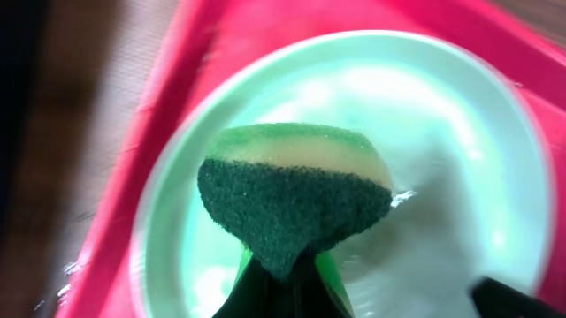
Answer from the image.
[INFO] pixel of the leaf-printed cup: not in this picture
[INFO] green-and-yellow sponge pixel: (296, 199)
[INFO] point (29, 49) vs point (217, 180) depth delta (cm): 4.5
